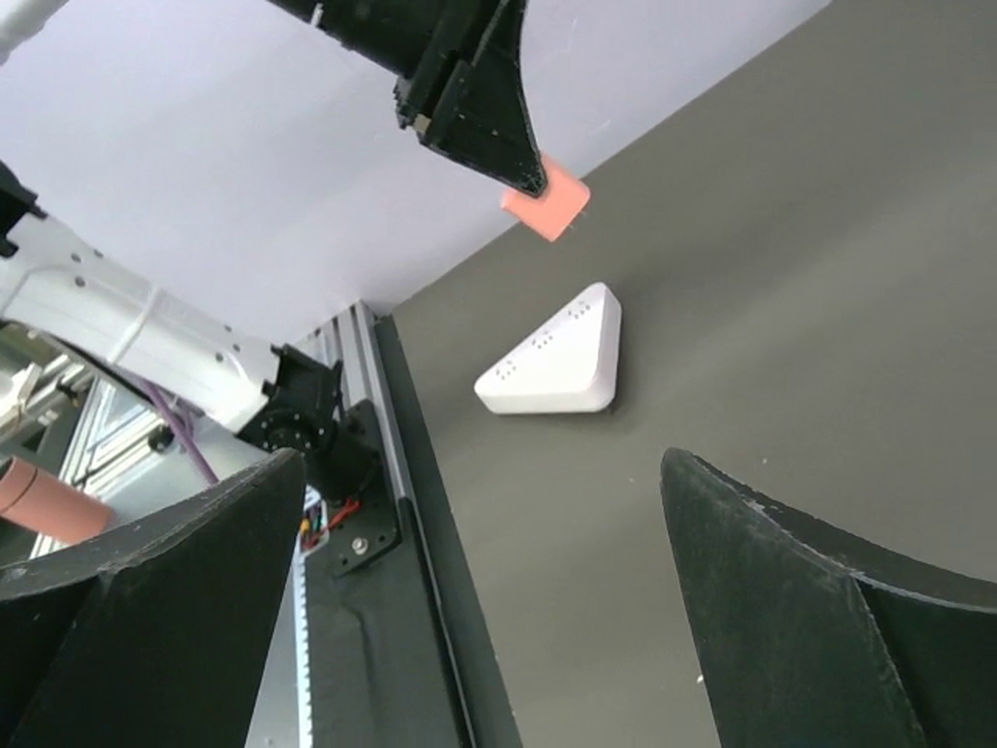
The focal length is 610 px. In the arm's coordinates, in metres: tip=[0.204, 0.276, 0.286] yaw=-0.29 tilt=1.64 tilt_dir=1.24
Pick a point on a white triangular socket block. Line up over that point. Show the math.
White triangular socket block: pixel (563, 370)
Going straight down, the gripper lands at: (728, 736)
Error right in the picture ≈ -0.053 m
Error up in the picture ≈ 0.260 m
Picture right, in the arm's axes = (cos(yaw), sin(yaw)) = (cos(-0.29), sin(-0.29)) = (0.958, -0.286)
Picture up, in the arm's axes = (-sin(yaw), cos(yaw)) = (0.286, 0.958)
Move = error right · picture right + error up · picture up = -0.053 · (0.958, -0.286) + 0.260 · (0.286, 0.958) = (0.024, 0.264) m
New position = tip + move = (0.204, 0.276) + (0.024, 0.264) = (0.228, 0.540) m
Length of the move = √(0.024² + 0.264²) = 0.265 m
Lined up to begin with (within 0.02 m)? 0.265 ≥ 0.02, so no
